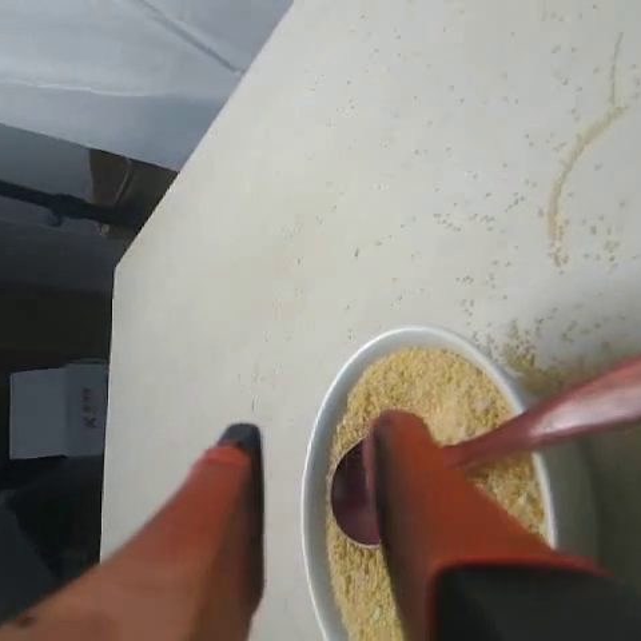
Q1. How much further along its pointing direction must the tool tip go to reach the level of the grain?
A1. 10.6 cm

Q2. How far to the side of the end effector does the grain lie?
A2. Right: 3.9 cm

Q3. Does reaching the bowl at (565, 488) mean moving the hand left or right?
A3. Right

Q4. How much approach distance remains between the fingertips and the bowl?
A4. 5.2 cm

Q5. As viewed from the wrist camera, by how much is the bowl above or below the gripper's line?
A5. Down: 4.1 cm

